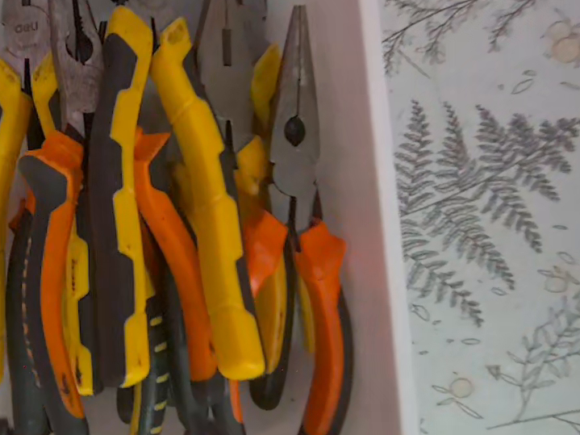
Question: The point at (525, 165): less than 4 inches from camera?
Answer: no

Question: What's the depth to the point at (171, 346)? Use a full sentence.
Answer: The image puts the point at (171, 346) at a depth of 8.2 inches.

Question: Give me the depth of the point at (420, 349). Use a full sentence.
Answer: From where the picture was taken, the point at (420, 349) is about 10.5 inches away.

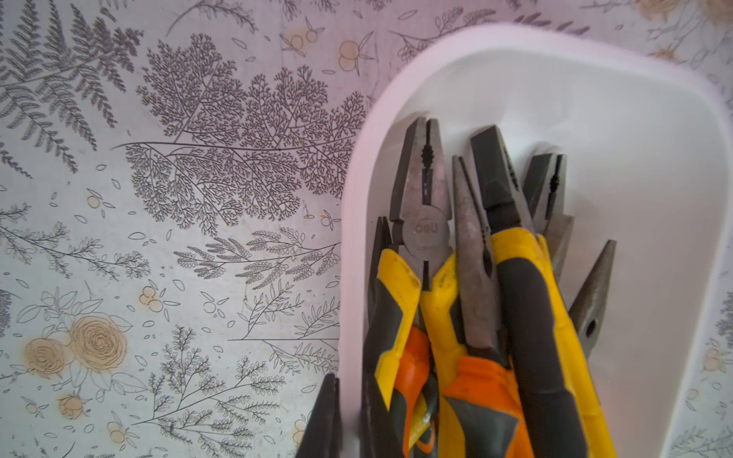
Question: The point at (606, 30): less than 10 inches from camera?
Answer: yes

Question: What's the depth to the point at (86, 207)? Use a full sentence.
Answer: The image puts the point at (86, 207) at a depth of 6.4 inches.

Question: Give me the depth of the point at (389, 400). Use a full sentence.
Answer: From where the picture was taken, the point at (389, 400) is about 4.0 inches away.

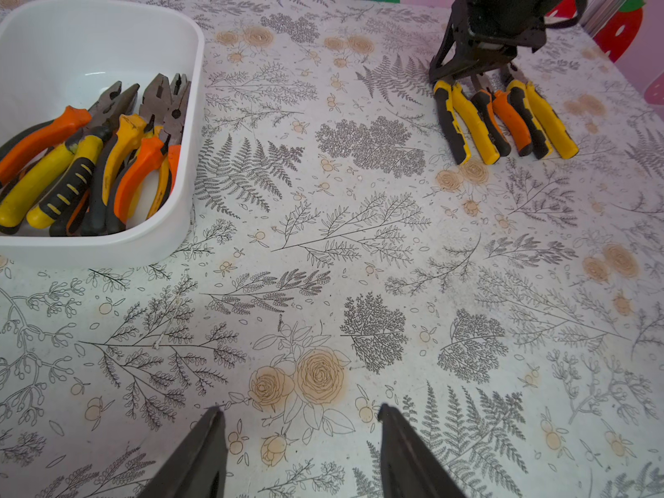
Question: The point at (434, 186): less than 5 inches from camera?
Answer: no

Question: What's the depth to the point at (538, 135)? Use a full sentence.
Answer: The image puts the point at (538, 135) at a depth of 13.8 inches.

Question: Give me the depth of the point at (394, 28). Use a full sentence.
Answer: From where the picture was taken, the point at (394, 28) is about 16.3 inches away.

